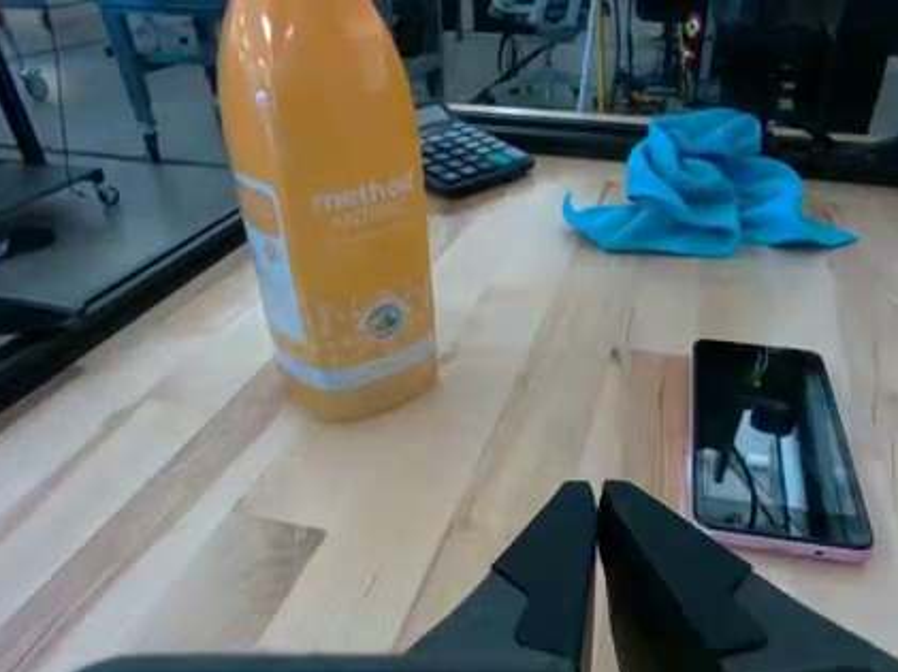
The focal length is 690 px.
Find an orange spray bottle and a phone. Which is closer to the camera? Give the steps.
Orange spray bottle: at (318, 109), depth ≈ 27.2 cm
Phone: at (777, 502), depth ≈ 30.2 cm
Comparison: 27.2 < 30.2
Answer: orange spray bottle
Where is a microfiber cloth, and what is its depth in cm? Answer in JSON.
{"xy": [715, 195], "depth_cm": 55.2}
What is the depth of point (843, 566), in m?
0.278
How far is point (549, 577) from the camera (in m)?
0.072
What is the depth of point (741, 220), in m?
0.558
